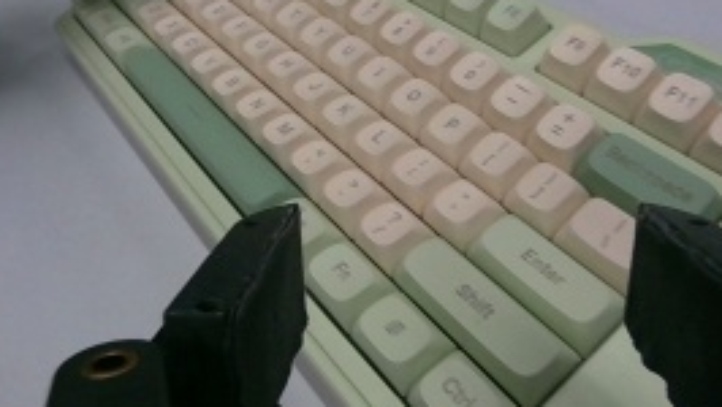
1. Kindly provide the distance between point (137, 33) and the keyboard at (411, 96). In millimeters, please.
138 millimeters
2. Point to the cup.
This photo doesn't show any cup.
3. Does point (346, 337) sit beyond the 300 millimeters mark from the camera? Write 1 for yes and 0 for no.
0
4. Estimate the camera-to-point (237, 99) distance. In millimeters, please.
220 millimeters
